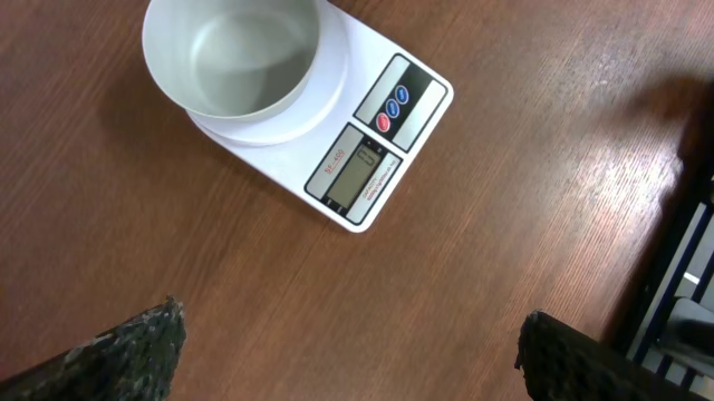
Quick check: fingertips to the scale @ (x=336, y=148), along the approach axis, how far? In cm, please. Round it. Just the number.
21
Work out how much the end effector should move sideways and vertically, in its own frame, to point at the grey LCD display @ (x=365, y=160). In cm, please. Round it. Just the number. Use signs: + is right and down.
1, 3
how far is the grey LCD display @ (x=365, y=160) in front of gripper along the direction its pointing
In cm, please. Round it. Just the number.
21
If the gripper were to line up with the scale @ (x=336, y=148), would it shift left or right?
left
